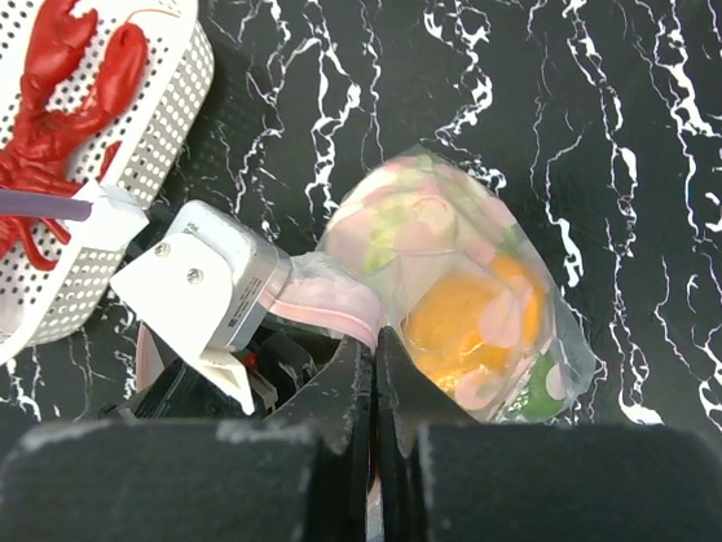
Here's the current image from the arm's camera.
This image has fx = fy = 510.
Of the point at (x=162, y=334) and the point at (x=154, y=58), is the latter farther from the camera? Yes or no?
yes
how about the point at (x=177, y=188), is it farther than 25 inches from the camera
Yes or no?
no
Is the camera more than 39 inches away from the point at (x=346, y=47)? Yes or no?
no
